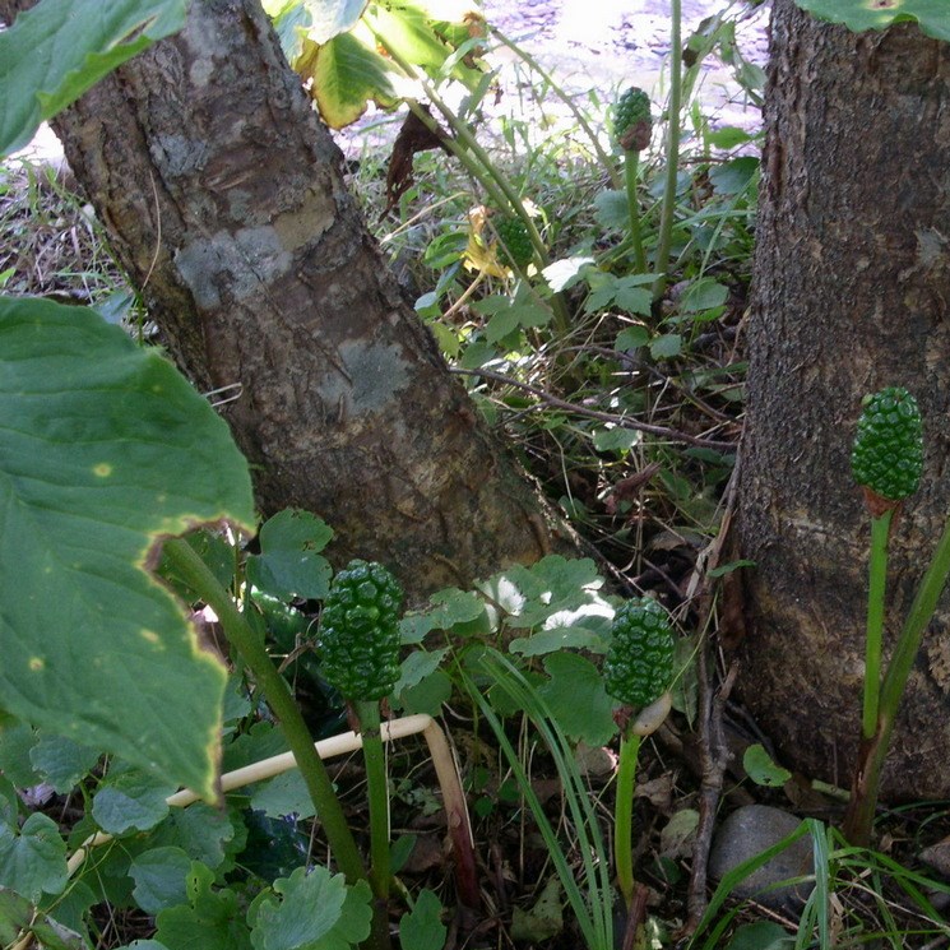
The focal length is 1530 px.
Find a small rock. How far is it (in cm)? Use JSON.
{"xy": [756, 840], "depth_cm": 78.6}
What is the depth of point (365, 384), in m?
0.777
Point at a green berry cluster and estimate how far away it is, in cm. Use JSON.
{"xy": [362, 631], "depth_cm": 60.1}
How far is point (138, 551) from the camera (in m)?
0.500
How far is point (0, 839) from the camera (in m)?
0.625
